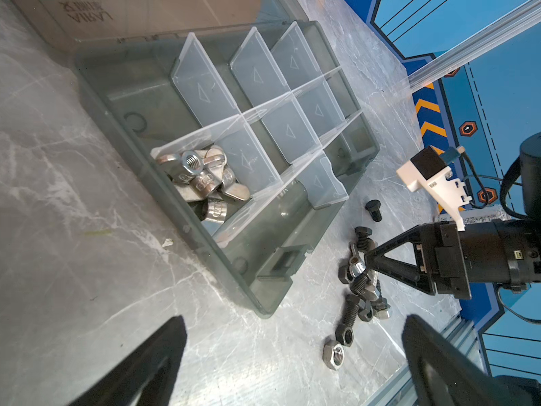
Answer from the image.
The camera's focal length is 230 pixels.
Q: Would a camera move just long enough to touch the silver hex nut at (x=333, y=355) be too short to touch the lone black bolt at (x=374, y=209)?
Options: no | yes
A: yes
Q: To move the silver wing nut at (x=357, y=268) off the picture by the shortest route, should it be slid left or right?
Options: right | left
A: right
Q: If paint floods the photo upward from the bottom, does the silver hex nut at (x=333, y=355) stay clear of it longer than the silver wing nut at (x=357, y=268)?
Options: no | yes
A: no
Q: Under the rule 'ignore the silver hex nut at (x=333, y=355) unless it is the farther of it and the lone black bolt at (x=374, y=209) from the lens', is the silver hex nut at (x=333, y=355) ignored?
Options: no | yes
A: yes
